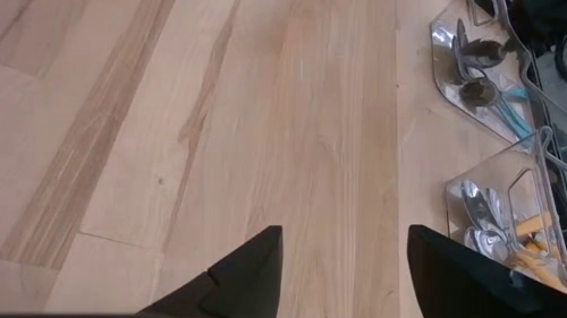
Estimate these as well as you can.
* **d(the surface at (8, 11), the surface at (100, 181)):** 114 mm
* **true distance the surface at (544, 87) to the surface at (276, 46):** 501 mm
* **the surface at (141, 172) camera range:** 227 mm
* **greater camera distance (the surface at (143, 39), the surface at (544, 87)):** the surface at (544, 87)
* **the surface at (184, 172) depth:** 240 mm
